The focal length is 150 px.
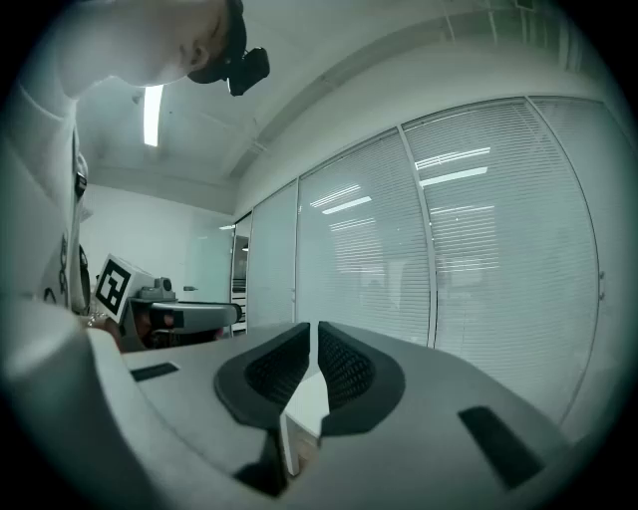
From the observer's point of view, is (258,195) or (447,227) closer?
(447,227)

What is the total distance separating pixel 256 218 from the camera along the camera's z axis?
2.042 m

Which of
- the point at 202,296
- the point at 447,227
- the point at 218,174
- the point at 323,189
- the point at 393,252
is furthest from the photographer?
the point at 218,174

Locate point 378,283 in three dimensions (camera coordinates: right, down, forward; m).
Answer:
(0.369, 0.194, 0.899)

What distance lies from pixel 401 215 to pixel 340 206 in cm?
47.2

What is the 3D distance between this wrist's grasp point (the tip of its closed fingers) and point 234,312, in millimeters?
111

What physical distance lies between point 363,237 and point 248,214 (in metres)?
2.097

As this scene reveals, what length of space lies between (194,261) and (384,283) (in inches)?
115.27

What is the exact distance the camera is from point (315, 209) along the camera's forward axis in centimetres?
131.6

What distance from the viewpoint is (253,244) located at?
6.544ft

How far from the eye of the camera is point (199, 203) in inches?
93.15

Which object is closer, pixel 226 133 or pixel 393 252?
pixel 393 252

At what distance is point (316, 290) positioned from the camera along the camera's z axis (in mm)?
1200

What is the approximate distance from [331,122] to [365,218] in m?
1.194

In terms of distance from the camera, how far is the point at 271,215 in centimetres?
177.3

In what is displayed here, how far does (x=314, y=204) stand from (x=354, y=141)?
64.6 cm

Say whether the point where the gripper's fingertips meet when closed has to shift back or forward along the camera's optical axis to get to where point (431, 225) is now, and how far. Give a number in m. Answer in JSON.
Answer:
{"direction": "forward", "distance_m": 0.603}

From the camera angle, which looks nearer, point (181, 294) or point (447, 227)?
point (447, 227)

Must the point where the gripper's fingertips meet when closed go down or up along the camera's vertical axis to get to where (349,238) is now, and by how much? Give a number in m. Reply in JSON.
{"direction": "up", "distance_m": 0.153}

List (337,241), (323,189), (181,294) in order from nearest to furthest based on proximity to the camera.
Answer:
(337,241), (323,189), (181,294)

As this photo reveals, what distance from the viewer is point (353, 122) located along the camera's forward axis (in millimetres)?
1116

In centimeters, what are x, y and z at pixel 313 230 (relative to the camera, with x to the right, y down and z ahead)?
(-5.1, -19.1, 129.8)

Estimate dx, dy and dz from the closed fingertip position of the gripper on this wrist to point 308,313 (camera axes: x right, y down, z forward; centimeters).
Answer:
(-8.6, 46.5, 112.0)

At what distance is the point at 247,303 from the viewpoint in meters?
1.944

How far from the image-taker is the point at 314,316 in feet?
3.888

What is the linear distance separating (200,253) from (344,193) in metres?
2.652

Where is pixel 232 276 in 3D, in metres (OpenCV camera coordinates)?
(-1.644, 0.456, 2.614)
